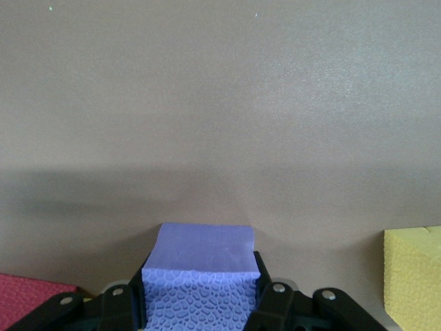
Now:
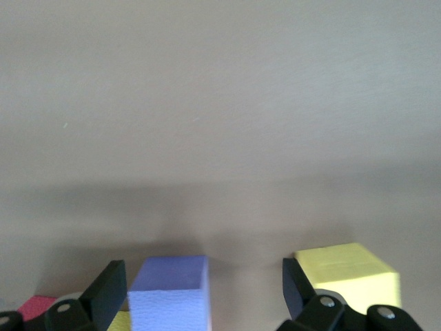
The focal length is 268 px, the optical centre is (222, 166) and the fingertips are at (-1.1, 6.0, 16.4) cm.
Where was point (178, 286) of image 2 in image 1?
[223, 265]
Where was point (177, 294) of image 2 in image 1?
[222, 278]
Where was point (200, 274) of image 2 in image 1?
[246, 249]
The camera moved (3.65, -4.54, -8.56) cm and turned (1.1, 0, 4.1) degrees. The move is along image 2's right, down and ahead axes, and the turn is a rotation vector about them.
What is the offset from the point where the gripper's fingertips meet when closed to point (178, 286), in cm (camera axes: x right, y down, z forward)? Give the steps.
Match in image 1: (223, 265)
Lens distortion: small
With the camera's turn undone = (223, 265) rotated by (-1.1, 0, -4.1) degrees = (230, 271)
Disparity in x = 230 − 178 = 52 px
Pixels from centre = 230 − 222 = 8 px
Depth = (focal length × move right − pixels from centre × move ahead) ÷ disparity = (268 × 3.65 − 8 × (-8.56)) ÷ 52 = (978.2 − (-68.48)) ÷ 52 = 1046.68 ÷ 52 = 20.1 cm
Right of the camera = (x − centre x) × depth ÷ focal length = (178 − 222) × 20.1 ÷ 268 = -3.3 cm
Down from the camera = (y − centre y) × depth ÷ focal length = (286 − 166) × 20.1 ÷ 268 = 9.0 cm
Offset = (right, down, depth) − fingertips = (-3.3, 9.0, 20.1) − (-1.1, 6.0, 16.4) = (-2.2, 3.0, 3.7) cm
Is that point where the fingertips would close? no
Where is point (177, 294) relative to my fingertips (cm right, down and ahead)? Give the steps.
Match in image 1: (222, 278)
Lens distortion: small
With the camera's turn undone = (222, 278) rotated by (-1.1, 0, -4.1) degrees = (230, 284)
Disparity in x = 230 − 177 = 53 px
Pixels from centre = 230 − 222 = 8 px
Depth = (focal length × move right − pixels from centre × move ahead) ÷ disparity = (268 × 3.65 − 8 × (-8.56)) ÷ 53 = (978.2 − (-68.48)) ÷ 53 = 1046.68 ÷ 53 = 19.7 cm
Right of the camera = (x − centre x) × depth ÷ focal length = (177 − 222) × 19.7 ÷ 268 = -3.3 cm
Down from the camera = (y − centre y) × depth ÷ focal length = (294 − 166) × 19.7 ÷ 268 = 9.4 cm
Offset = (right, down, depth) − fingertips = (-3.3, 9.4, 19.7) − (-1.1, 6.0, 16.4) = (-2.2, 3.4, 3.3) cm
Is that point where the fingertips would close? no
